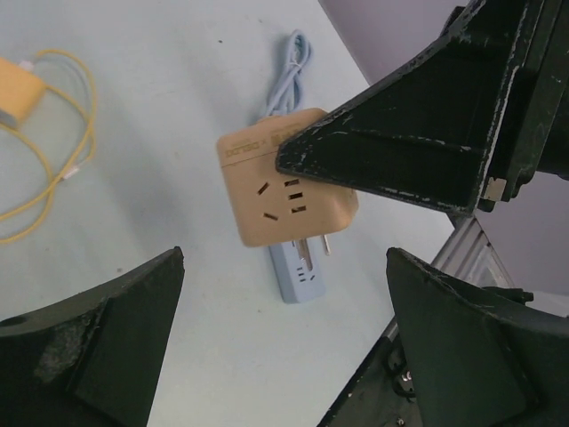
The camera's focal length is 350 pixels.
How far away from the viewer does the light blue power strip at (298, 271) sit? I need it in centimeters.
about 38.0 cm
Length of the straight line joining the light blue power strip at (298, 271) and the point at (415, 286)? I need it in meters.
about 0.270 m
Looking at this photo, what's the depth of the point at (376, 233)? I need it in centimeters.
about 51.5 cm
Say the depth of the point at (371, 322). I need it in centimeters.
about 45.5 cm
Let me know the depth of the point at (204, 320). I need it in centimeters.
about 33.3 cm
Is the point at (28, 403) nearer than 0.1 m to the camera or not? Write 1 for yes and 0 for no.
1
